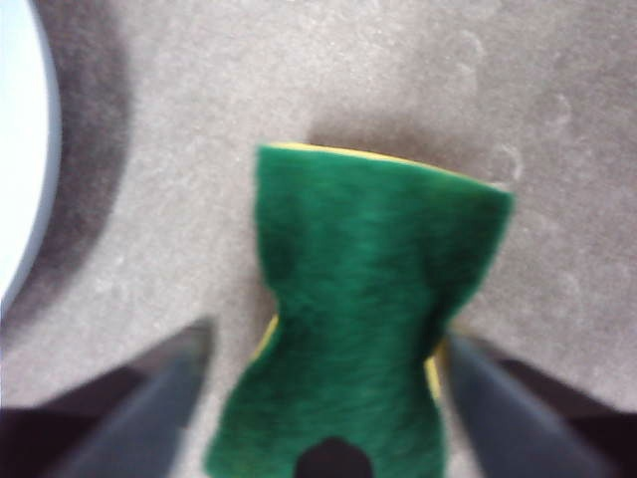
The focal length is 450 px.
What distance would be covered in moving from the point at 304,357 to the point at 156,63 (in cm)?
11.2

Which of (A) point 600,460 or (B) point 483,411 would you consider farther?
(B) point 483,411

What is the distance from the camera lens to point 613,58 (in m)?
0.14

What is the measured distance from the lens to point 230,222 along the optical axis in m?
0.15

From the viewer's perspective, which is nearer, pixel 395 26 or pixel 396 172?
pixel 396 172

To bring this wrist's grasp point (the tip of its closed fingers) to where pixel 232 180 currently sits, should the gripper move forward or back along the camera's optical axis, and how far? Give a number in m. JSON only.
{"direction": "forward", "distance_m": 0.021}

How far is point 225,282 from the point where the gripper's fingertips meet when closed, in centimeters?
4.2

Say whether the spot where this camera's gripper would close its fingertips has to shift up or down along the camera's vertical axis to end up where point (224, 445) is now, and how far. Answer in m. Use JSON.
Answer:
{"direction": "down", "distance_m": 0.032}

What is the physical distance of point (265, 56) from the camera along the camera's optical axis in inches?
6.04

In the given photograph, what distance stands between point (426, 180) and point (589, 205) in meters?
0.06

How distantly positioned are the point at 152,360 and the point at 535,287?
11.8 centimetres

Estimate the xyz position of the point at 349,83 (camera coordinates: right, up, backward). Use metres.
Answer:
(0.008, 0.052, -0.152)

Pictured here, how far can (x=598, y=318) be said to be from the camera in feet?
0.48

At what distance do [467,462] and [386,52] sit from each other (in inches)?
5.49

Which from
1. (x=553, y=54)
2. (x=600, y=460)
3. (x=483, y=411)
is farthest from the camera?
(x=553, y=54)

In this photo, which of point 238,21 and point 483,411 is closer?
point 483,411

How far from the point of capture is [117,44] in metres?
0.16

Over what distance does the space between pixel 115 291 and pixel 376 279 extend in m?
0.09

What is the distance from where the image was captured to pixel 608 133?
0.15 meters

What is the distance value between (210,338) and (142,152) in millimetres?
73

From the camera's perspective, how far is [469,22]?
0.488 ft

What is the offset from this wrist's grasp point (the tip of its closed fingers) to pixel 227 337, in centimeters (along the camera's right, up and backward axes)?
(-3.4, -0.8, -2.1)

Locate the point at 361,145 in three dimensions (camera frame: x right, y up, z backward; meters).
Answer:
(0.012, 0.031, -0.151)

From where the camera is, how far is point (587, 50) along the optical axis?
0.15 m

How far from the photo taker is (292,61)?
153mm

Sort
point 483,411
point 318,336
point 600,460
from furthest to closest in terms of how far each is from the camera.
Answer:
point 318,336, point 483,411, point 600,460

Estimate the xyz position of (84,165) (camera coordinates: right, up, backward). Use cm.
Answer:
(-8.5, 2.5, -15.8)
